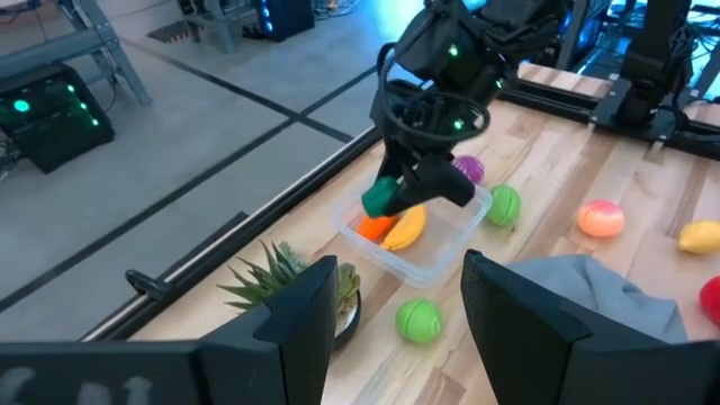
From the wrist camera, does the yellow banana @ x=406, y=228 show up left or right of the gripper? The yellow banana @ x=406, y=228? right.
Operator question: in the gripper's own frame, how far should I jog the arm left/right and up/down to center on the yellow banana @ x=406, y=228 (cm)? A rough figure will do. The gripper should go 5 centimetres to the right and 15 centimetres down.
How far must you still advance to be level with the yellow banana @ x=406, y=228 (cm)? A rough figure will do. 37 centimetres ahead.
